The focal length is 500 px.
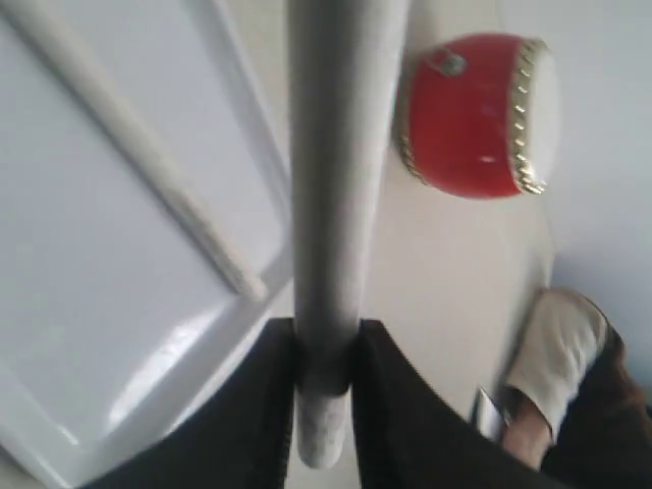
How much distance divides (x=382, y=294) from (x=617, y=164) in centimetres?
49.2

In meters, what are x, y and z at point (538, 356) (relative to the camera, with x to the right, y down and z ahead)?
(0.309, 0.193, 0.729)

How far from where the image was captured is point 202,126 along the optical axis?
261 millimetres

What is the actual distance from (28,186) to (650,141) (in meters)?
0.728

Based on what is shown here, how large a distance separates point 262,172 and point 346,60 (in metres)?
0.243

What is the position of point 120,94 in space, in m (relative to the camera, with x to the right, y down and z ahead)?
(-0.090, -0.056, 0.223)

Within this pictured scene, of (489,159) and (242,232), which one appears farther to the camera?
(489,159)

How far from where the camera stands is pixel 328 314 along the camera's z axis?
0.094m

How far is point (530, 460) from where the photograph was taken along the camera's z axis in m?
0.634

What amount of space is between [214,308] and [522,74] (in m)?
0.276

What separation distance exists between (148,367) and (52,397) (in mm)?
45

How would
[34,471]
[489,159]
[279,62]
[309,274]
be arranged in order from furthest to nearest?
[489,159] → [279,62] → [34,471] → [309,274]

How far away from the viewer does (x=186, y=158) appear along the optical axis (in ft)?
0.835

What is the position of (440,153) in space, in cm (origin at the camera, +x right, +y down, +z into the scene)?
(9.4, -5.6, 40.7)

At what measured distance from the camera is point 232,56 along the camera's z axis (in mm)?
269

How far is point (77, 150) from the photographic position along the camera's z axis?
20.9 cm

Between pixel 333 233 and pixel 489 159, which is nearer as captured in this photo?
pixel 333 233

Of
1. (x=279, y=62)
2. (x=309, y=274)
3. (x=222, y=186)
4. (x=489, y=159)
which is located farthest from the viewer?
(x=489, y=159)

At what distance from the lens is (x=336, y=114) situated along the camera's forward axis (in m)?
0.065

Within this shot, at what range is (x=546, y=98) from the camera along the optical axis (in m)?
0.406

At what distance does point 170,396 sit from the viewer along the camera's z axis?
25.5cm

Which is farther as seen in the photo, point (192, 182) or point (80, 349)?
point (192, 182)
